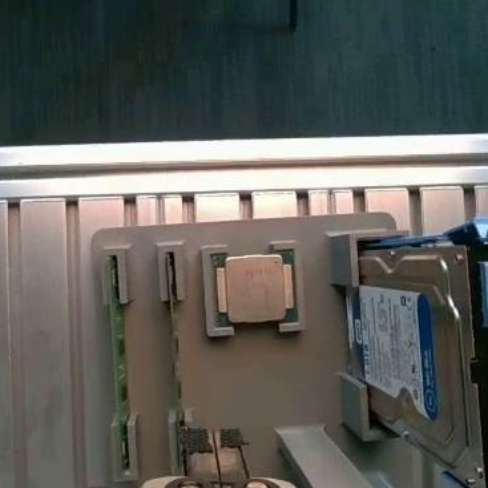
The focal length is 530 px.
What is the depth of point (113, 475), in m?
0.349
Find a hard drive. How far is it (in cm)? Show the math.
Pixel: (444, 374)
Endpoints: (429, 246), (447, 470)
Span in pixels = sqrt((447 - 429)^2 + (470 - 246)^2) = 225 px
Physical span: about 10.1 cm
Depth = focal length * physical span / span in pixels = 530 * 10.1 / 225 = 23.8 cm
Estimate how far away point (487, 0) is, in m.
1.291
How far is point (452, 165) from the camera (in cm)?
37.4
